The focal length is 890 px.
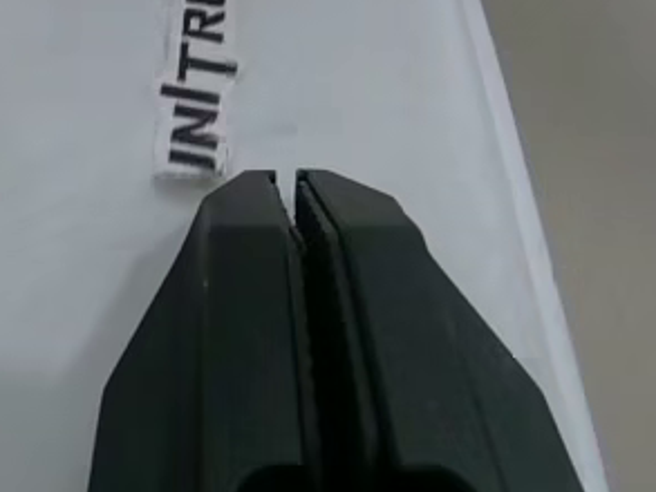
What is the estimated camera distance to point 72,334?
9.4cm

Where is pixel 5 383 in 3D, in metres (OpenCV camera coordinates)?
(-0.034, 0.014, 0.091)

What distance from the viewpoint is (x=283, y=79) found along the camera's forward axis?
115mm

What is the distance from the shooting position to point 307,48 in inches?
4.68

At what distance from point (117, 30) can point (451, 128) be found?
0.047 meters

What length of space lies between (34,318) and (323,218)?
3.6 centimetres

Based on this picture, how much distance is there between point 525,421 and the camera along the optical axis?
0.068 meters

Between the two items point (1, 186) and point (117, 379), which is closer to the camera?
point (117, 379)

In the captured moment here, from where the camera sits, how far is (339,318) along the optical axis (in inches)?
2.77

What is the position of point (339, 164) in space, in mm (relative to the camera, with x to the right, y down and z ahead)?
(1, -10, 108)

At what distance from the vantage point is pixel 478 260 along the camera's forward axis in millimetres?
106

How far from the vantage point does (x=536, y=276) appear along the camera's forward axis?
0.354 feet

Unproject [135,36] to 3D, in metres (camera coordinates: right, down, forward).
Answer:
(-0.027, -0.029, 0.118)

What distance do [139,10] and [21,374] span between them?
0.056 meters

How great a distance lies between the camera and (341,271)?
0.074 m

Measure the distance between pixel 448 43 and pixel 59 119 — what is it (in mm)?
55

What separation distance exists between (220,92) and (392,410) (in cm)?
6.1

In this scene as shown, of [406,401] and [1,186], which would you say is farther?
[1,186]

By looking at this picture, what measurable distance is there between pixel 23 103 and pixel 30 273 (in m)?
0.026

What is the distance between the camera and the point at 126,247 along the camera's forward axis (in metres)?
0.101
